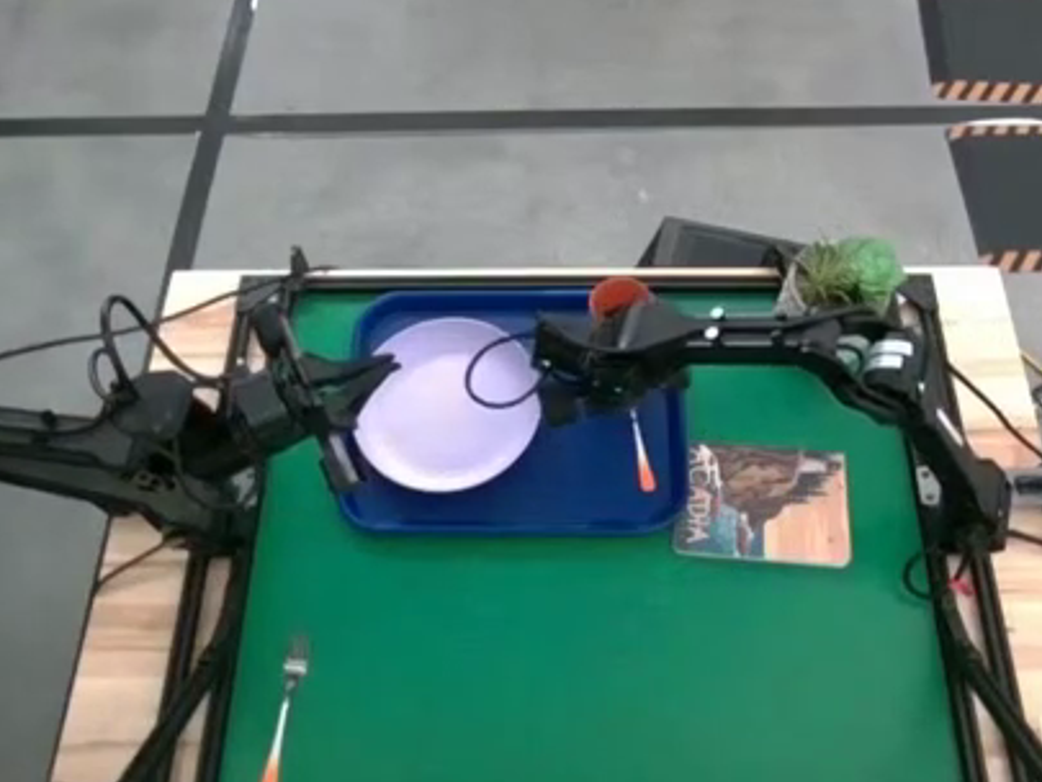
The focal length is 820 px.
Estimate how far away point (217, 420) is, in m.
0.736
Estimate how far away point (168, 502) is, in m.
0.891
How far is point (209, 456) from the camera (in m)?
0.729
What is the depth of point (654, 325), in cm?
80.9
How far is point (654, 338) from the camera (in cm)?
80.1
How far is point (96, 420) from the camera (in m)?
0.762
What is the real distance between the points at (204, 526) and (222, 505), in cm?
3.3
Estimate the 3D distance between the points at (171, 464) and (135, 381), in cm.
10.1
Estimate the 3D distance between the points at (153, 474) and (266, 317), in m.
0.169
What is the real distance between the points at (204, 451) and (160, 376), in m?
0.084
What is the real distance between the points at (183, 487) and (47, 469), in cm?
13.1
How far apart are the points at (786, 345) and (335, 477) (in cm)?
42.0
